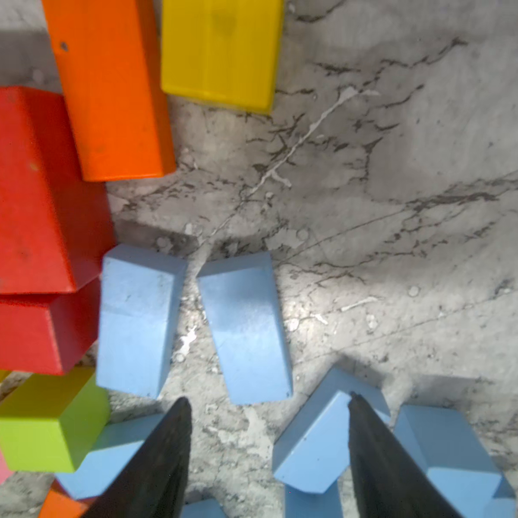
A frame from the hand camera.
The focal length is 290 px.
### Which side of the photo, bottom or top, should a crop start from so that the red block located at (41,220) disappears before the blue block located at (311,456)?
Top

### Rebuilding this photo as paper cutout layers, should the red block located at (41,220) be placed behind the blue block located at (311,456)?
No

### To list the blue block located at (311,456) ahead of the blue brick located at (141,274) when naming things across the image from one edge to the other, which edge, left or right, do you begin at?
Right

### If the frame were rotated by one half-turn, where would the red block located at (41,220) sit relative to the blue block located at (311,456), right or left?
Right

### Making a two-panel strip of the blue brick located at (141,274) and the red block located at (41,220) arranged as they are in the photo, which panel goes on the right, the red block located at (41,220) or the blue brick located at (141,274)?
The blue brick

